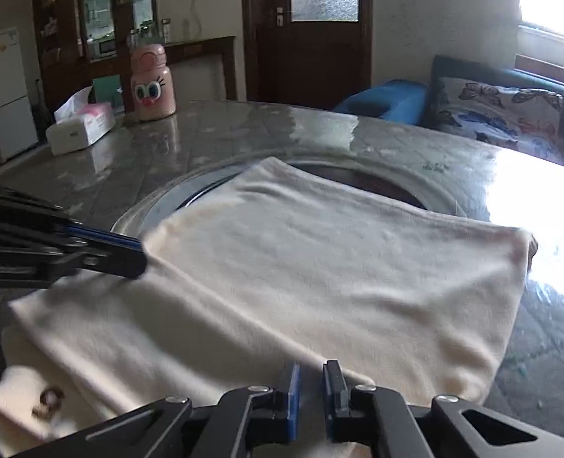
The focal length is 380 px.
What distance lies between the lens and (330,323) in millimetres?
208

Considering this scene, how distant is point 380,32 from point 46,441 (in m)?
2.138

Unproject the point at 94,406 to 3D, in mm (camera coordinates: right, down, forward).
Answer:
(-92, 81, 148)

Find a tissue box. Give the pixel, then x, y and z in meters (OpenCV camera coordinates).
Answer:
[81, 127], at (-0.340, -0.182, 0.558)

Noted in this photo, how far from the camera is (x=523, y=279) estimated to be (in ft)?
0.694

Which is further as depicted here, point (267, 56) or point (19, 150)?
point (19, 150)

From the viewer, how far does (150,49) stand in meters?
0.627

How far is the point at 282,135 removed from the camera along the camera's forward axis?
0.521m

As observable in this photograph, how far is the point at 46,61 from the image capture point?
339.4cm

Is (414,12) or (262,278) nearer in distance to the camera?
(262,278)

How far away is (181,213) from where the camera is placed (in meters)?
0.316

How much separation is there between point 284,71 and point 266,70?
119 millimetres

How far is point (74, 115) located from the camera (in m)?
0.563

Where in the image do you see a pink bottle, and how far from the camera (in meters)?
(152,84), 0.649 meters

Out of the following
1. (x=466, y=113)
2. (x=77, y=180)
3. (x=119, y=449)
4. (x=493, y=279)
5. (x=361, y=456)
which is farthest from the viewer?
(x=466, y=113)

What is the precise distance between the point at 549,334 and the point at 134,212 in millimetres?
364

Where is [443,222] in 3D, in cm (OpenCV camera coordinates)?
(13.7, -0.8, 30.0)

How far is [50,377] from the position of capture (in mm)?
164

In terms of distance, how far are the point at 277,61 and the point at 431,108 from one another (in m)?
1.214
